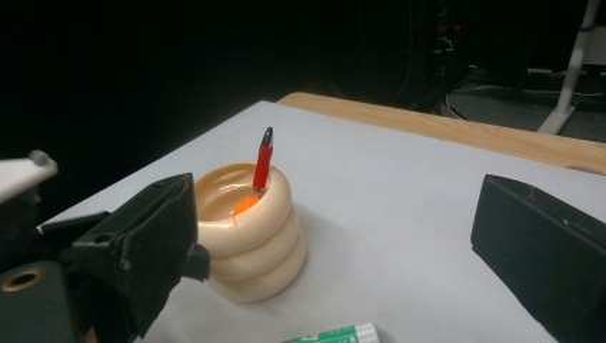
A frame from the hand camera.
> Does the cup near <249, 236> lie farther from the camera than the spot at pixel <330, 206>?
no
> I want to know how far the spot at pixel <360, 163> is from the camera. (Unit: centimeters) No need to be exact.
42
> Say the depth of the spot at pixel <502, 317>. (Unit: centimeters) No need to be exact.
23
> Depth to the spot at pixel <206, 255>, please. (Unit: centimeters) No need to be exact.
20
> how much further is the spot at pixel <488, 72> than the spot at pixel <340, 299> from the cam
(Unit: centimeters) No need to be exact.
150
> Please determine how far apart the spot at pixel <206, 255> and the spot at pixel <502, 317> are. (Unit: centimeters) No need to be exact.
22
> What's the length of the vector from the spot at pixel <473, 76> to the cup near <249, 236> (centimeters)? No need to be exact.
215
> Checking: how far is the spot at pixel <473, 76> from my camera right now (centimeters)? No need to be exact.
195
